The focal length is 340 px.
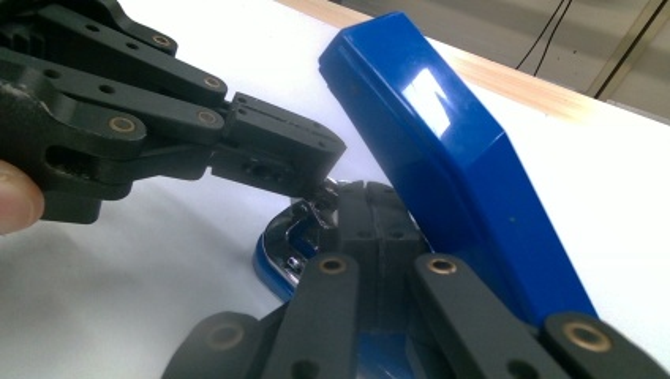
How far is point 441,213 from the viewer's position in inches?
2.78

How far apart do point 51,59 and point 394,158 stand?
99mm

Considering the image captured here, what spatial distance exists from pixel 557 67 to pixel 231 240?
1.326 metres

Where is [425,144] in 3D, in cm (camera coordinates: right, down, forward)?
(1.8, -0.9, 6.7)

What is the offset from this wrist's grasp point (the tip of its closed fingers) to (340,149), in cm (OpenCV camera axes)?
(-0.7, -2.2, 0.0)

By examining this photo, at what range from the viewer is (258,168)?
10.6cm

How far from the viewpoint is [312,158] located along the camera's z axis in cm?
10.9

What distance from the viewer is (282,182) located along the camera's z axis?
0.112m

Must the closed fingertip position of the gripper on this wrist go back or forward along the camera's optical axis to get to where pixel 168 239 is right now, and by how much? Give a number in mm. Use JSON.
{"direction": "forward", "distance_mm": 30}

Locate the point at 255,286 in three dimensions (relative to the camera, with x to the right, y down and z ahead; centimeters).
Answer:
(-3.0, 3.7, 13.1)

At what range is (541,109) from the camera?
27.3 cm

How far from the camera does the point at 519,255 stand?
2.74 inches

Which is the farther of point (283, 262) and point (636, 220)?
point (636, 220)

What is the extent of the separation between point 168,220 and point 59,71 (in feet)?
0.274

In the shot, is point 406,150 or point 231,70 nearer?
point 406,150

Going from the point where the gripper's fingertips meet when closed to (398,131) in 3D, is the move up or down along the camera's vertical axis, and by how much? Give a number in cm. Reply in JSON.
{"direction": "up", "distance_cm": 2.0}

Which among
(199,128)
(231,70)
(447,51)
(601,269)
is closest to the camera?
(199,128)

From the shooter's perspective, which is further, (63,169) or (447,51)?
(447,51)

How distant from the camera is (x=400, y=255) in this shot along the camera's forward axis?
0.227 feet

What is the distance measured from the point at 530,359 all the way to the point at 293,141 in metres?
0.080

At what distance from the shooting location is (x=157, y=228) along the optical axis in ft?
0.480

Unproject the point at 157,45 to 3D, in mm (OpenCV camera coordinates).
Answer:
(-57, -47, 110)

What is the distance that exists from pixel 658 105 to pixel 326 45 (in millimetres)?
1254

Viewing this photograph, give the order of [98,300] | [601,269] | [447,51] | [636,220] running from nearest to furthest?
[98,300]
[601,269]
[636,220]
[447,51]

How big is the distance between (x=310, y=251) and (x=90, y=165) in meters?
0.072

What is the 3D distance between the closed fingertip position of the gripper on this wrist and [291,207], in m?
0.036

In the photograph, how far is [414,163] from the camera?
7.0 cm
